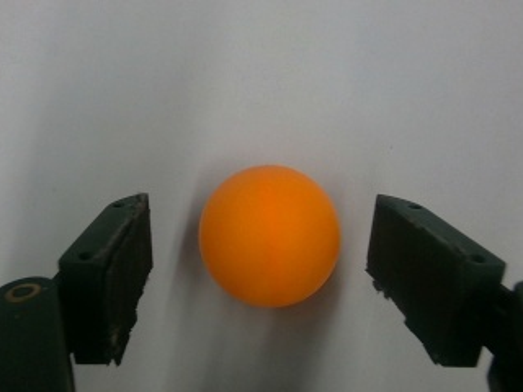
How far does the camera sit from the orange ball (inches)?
3.7
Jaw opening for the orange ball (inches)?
1.6
